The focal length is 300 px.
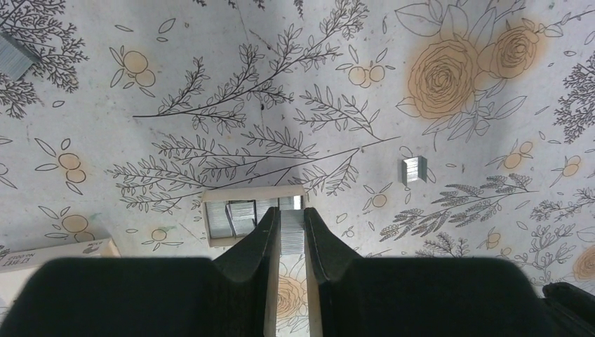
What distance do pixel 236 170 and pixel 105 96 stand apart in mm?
71

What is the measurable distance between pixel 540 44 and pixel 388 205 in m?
0.120

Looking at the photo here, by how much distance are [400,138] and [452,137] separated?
3.3cm

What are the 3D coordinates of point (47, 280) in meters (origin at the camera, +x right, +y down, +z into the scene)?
(-0.027, 0.012, 0.032)

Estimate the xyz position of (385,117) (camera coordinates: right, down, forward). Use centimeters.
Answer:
(4.7, -3.0, 16.5)

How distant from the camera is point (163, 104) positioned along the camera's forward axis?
14.5 cm

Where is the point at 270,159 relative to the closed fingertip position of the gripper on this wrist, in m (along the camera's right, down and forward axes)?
(-0.013, -0.026, 0.015)

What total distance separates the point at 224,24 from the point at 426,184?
145 millimetres

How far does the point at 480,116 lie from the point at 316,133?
0.318 feet

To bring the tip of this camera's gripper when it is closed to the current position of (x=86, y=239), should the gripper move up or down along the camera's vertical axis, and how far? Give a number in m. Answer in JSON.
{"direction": "down", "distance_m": 0.019}

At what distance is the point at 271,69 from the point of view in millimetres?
146

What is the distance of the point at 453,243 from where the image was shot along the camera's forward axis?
0.212 metres

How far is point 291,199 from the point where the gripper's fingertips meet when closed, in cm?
1.8

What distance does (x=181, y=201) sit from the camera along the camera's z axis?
0.167m

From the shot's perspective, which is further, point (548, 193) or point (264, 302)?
point (548, 193)

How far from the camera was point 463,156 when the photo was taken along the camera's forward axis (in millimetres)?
183

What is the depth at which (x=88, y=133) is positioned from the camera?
0.145 meters

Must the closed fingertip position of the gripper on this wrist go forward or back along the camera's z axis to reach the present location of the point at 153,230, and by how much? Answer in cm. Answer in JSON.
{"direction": "forward", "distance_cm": 2.2}

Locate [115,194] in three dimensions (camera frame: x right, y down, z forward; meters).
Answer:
(-0.098, 0.012, 0.159)

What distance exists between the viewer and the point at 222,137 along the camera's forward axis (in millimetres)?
156

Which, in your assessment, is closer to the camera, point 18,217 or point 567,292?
point 567,292

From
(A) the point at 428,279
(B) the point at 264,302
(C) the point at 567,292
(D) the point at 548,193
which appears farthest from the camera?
(D) the point at 548,193

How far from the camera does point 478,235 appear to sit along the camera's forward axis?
212mm

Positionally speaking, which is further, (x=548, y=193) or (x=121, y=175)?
(x=548, y=193)

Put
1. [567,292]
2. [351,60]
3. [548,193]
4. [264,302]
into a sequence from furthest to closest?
[548,193] → [351,60] → [567,292] → [264,302]

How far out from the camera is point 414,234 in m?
0.203

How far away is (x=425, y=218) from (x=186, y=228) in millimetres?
150
